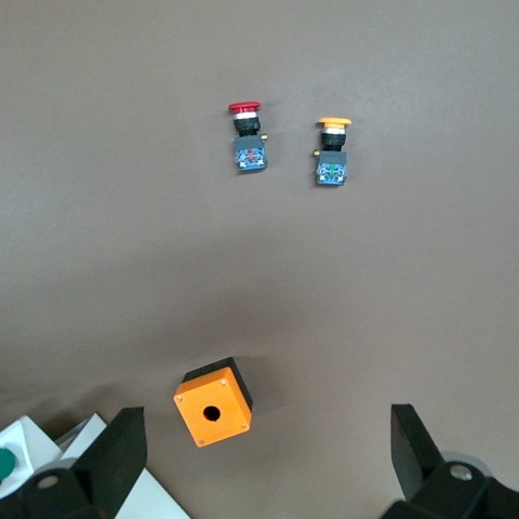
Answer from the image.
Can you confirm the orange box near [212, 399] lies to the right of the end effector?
No
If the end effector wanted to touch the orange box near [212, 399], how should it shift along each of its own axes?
8.9 cm left; 15.1 cm down; 33.7 cm forward
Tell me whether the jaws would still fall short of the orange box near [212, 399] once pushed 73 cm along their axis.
No
